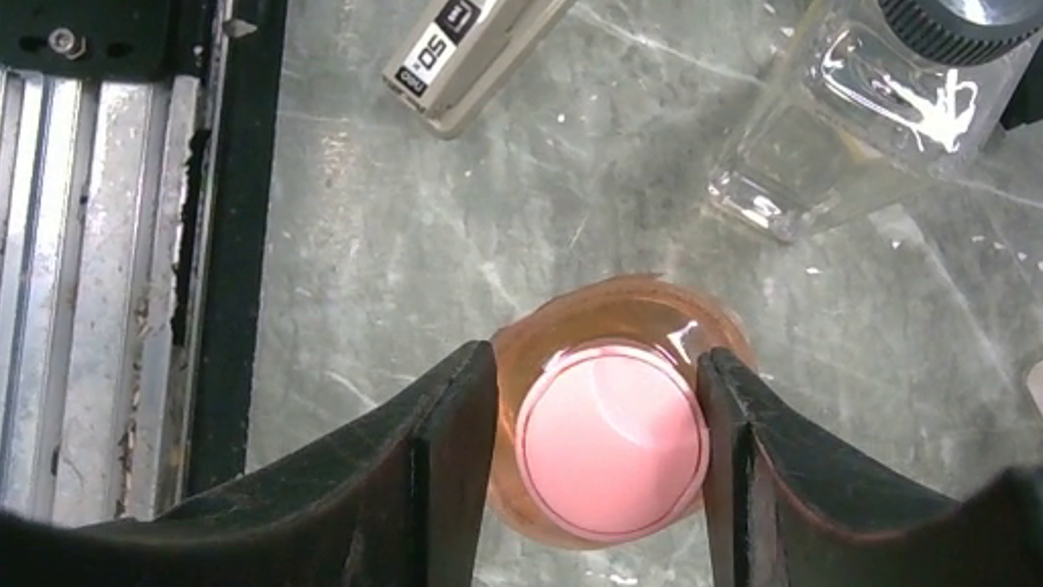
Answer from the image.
(1) Estimate the pink cap at (614, 443)'s real width, not how big it looks in the image.
Solution: 0.029 meters.
(2) In this image, which is closer: the bottle at (917, 39) or the pink cap at (614, 443)?
Solution: The pink cap.
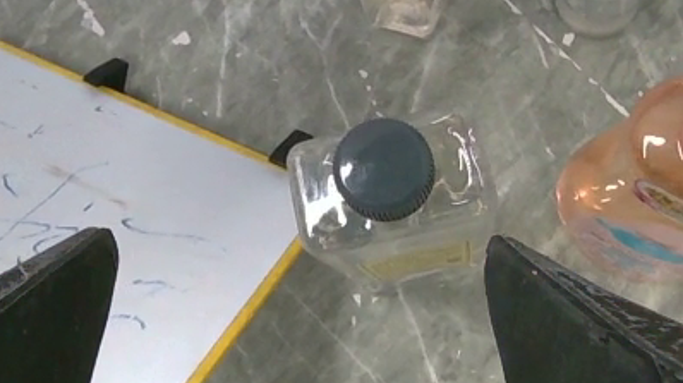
(3) Estimate the black cap at (383, 170)'s real width, not how big it looks in the image.
Solution: 0.035 meters.
